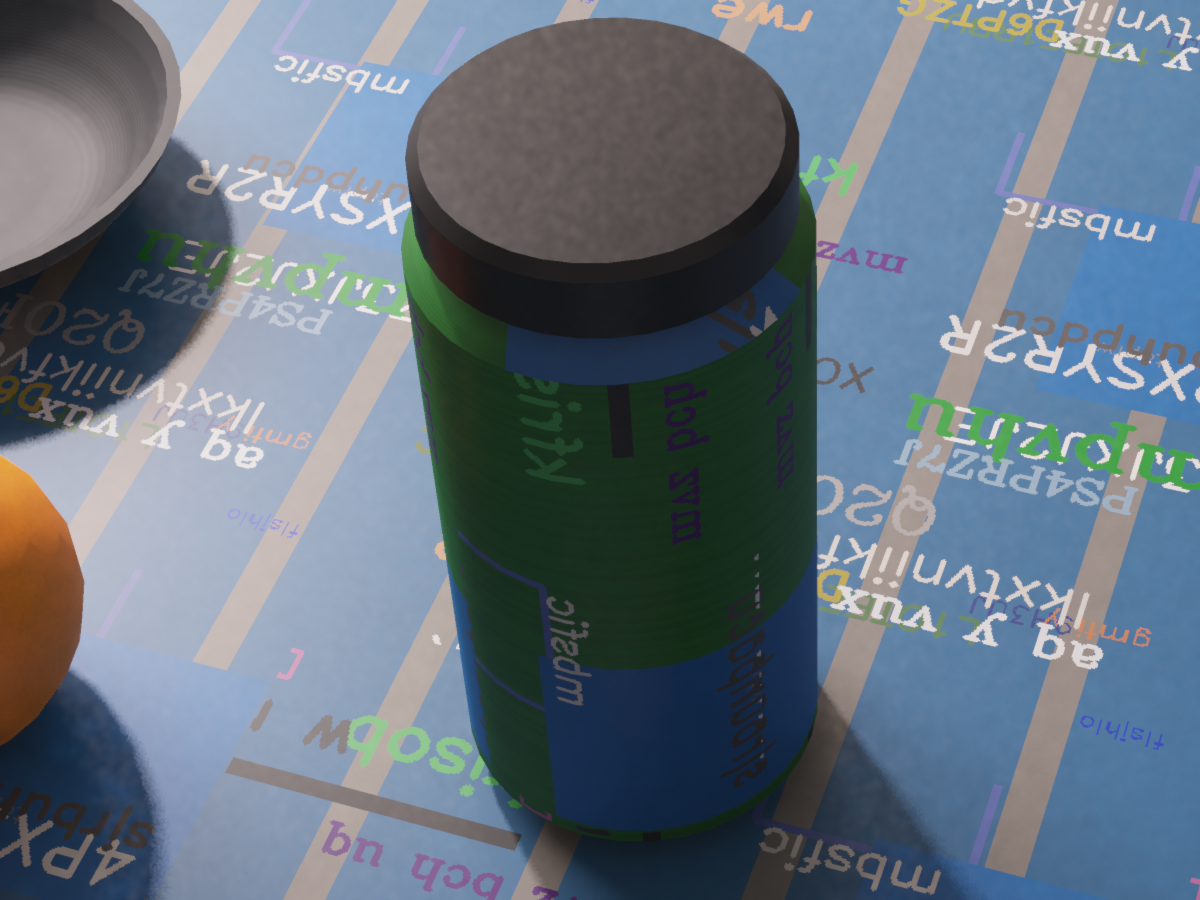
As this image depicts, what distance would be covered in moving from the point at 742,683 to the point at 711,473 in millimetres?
55

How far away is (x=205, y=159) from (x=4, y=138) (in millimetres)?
45

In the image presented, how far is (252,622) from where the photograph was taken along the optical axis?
1.794 feet

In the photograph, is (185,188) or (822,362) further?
(185,188)

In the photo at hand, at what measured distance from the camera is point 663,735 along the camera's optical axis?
479 mm

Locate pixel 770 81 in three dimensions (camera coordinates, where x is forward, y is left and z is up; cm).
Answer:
(42.9, -2.5, 5.5)

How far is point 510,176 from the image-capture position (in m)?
0.418

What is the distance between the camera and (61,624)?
0.508m

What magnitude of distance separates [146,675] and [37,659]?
0.127 ft

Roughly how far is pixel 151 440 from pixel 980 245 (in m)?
0.176

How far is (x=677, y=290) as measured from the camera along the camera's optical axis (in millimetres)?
408

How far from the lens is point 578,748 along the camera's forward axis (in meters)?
0.483

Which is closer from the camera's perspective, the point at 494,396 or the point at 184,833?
the point at 494,396

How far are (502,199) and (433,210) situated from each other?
1.0cm

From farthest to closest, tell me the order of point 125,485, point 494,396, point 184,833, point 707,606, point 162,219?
point 162,219
point 125,485
point 184,833
point 707,606
point 494,396

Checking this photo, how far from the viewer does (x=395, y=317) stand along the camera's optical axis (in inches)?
23.62

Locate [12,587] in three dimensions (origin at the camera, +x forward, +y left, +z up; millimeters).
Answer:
(498, 101, -24)

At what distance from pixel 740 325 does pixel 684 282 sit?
0.016 m

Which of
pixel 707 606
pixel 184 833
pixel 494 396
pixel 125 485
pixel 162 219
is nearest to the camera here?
pixel 494 396

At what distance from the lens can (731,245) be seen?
40.8cm

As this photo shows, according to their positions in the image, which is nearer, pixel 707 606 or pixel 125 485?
pixel 707 606

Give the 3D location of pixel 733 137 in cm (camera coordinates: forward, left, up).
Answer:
(42.1, -1.9, 4.6)

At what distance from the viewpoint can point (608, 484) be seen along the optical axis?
1.418 ft
